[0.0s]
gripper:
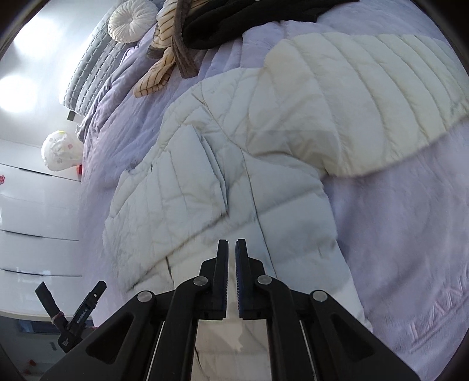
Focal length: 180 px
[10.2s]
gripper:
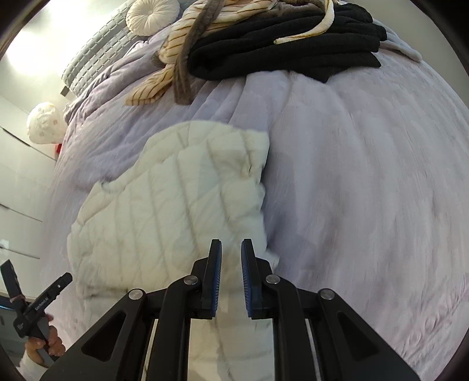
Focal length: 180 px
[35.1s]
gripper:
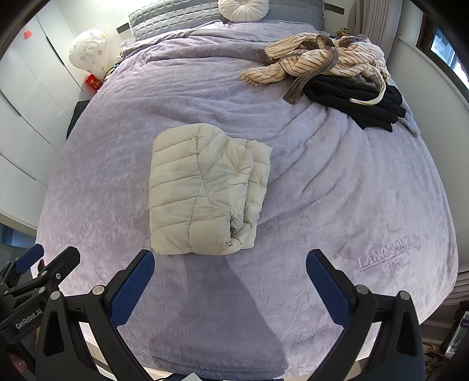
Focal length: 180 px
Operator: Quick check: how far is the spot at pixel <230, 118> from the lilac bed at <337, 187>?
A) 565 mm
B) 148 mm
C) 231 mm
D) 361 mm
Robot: D
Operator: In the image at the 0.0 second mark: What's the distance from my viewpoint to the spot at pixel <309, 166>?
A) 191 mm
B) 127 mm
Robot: B
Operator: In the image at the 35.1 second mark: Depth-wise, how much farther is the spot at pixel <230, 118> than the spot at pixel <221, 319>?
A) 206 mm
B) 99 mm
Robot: A
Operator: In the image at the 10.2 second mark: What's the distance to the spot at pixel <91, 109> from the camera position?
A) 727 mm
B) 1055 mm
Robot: A
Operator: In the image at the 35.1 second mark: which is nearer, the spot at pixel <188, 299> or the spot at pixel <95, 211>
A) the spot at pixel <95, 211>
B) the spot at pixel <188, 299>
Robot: B
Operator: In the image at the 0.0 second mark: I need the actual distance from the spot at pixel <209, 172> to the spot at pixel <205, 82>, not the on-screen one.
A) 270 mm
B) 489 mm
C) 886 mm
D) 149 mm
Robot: D
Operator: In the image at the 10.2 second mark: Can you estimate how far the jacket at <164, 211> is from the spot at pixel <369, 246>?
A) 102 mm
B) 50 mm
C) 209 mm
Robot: C
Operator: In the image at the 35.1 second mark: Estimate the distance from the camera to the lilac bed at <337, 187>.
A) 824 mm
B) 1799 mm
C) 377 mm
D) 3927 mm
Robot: C
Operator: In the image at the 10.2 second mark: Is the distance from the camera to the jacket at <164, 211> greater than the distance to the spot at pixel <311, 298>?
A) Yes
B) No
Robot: A
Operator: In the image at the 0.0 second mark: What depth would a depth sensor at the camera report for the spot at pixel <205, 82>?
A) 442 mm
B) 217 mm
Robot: B
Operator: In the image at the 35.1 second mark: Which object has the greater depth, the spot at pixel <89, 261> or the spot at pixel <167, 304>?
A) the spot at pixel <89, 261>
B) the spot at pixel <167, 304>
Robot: A
